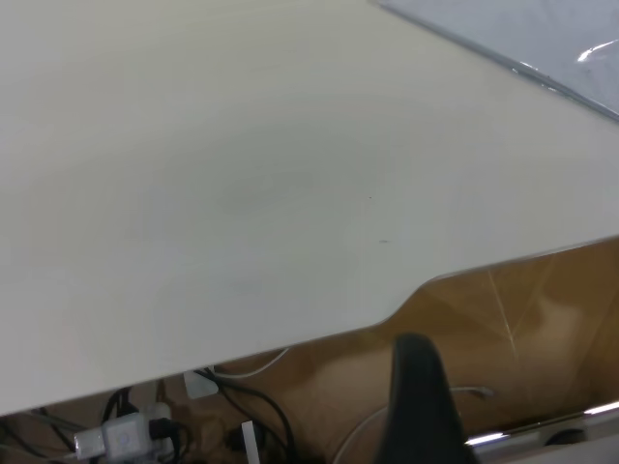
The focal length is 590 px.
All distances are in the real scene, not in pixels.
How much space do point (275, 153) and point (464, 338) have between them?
2.777ft

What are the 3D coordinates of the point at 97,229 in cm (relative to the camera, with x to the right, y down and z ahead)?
(-16.9, -0.7, 46.0)

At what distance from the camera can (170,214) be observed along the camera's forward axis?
1.518 ft

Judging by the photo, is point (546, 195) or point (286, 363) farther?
point (286, 363)

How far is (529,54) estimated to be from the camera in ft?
1.616

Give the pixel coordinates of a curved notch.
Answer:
[405, 305]

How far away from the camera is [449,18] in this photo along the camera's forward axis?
49.9 centimetres

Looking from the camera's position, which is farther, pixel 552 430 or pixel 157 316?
pixel 552 430

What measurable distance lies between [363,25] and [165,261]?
0.254 m

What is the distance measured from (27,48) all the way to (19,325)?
228mm

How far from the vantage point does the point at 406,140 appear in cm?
47.7

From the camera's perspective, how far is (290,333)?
441 mm

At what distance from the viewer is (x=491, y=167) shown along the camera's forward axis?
472 mm

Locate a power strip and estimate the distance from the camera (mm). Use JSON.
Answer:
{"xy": [127, 435], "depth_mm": 943}

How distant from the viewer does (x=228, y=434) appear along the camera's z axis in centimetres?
110.8

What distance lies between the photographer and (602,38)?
1.629 ft

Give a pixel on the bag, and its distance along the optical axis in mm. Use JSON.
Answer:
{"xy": [541, 38], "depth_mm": 496}

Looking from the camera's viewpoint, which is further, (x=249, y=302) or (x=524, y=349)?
(x=524, y=349)

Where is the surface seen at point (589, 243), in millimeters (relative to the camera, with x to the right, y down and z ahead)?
(210, 3, 461)

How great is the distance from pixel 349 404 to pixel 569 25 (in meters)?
0.840
